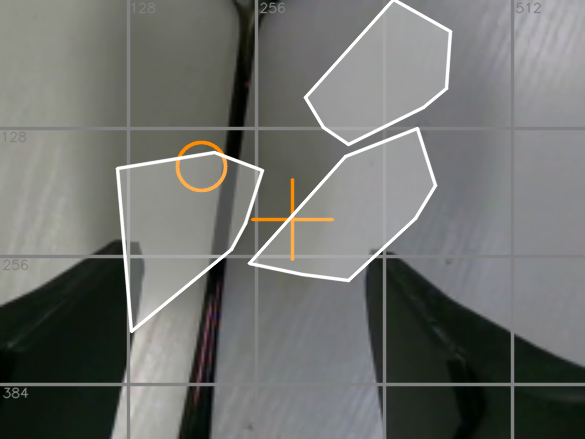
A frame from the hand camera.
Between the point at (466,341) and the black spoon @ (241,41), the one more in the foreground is the point at (466,341).
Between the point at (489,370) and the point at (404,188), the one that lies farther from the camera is the point at (404,188).
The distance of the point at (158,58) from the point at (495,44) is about 3.6 inches.
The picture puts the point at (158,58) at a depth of 6.5 inches.
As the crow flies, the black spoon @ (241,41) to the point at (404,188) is 2.4 inches.
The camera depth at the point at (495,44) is 6.8 inches.
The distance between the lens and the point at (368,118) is 6.8 inches.
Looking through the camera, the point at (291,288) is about 7.1 inches away.
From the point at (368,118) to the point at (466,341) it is 3.7 inches.
